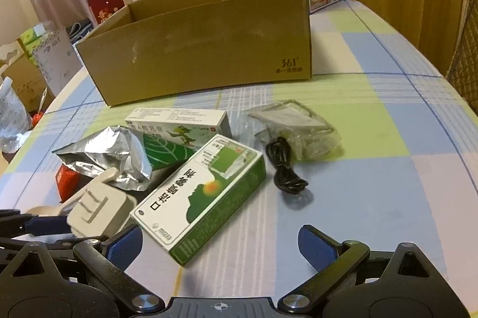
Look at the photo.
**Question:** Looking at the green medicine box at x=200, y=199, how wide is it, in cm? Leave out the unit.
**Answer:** 6.1

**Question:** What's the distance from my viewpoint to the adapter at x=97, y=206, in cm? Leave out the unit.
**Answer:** 21.5

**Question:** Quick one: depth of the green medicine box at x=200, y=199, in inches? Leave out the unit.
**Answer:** 7.8

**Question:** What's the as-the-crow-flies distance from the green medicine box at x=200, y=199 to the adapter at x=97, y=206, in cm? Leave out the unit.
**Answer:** 9.9

